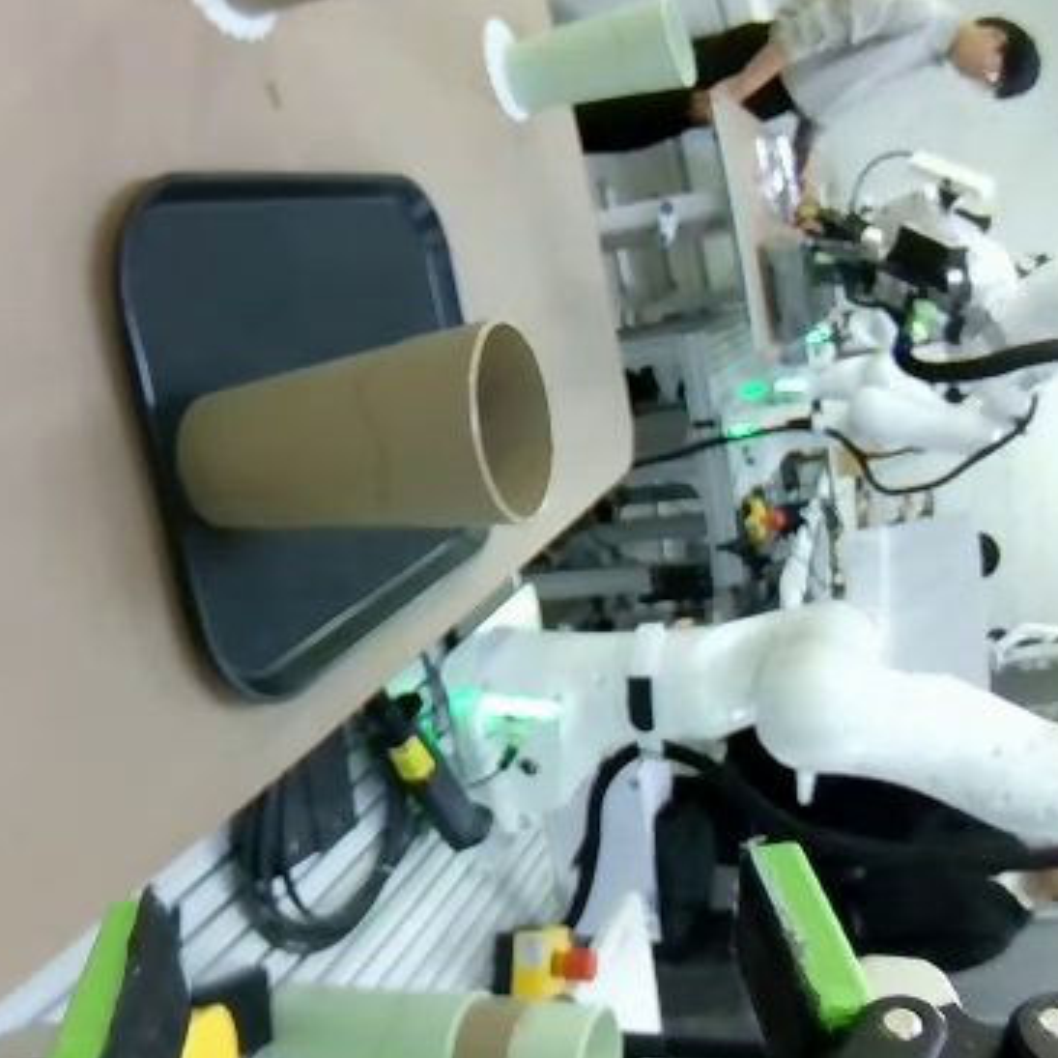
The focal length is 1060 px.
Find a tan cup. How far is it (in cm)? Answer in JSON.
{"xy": [418, 433], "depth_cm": 40.6}
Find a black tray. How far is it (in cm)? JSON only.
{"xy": [250, 273], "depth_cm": 54.4}
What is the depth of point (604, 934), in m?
1.146
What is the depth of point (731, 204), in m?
2.059
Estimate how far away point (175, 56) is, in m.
0.504
